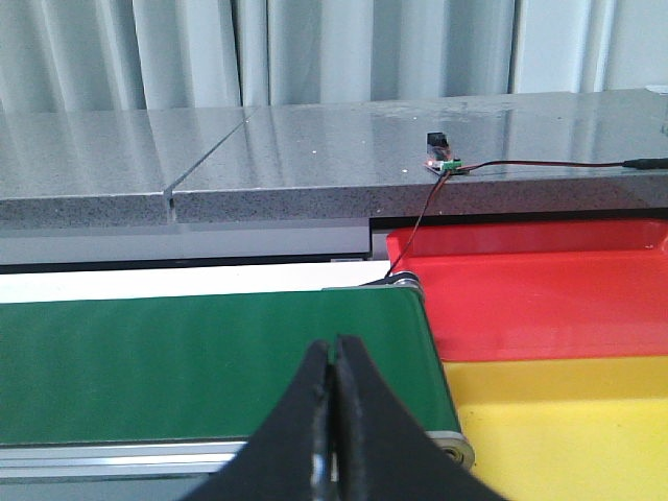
Can you tell how far the spot at pixel <478, 287> is from the camera? Measure in cm.
52.7

distance camera the spot at pixel <585, 339>
Measure in cm.
43.7

Give me the range from the camera to the spot at pixel <514, 58>. Measure in cm.
112.8

